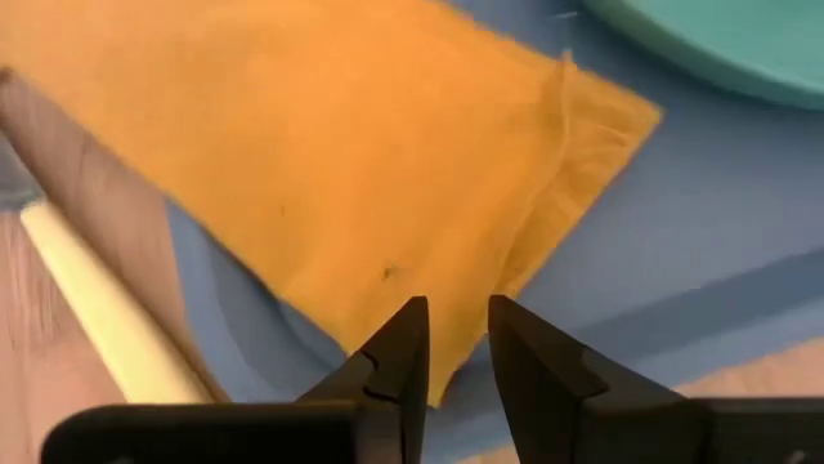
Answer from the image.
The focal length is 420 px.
If someone wants the gripper to back off from the knife at (156, 378), which way, left or right, should they move it in the camera's view?
[1] right
[2] left
-> [1] right
Compared with the spot now at the image centre, does the knife at (156, 378) slip out of the picture later or earlier when the camera turns left?
[1] earlier
[2] later
-> [2] later
